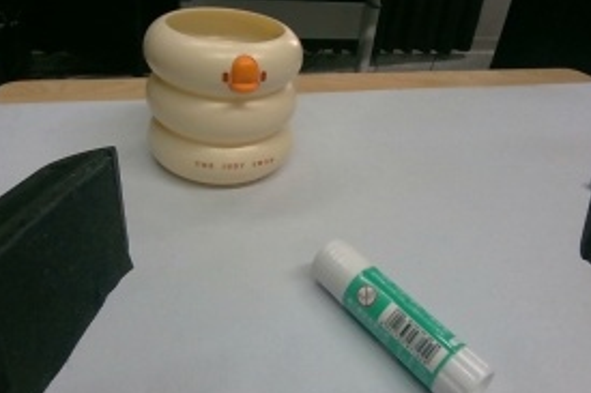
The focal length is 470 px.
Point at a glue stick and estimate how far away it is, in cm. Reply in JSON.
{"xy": [452, 372], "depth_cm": 19.5}
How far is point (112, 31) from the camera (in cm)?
168.3
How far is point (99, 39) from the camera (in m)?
1.722
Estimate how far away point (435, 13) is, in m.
2.552
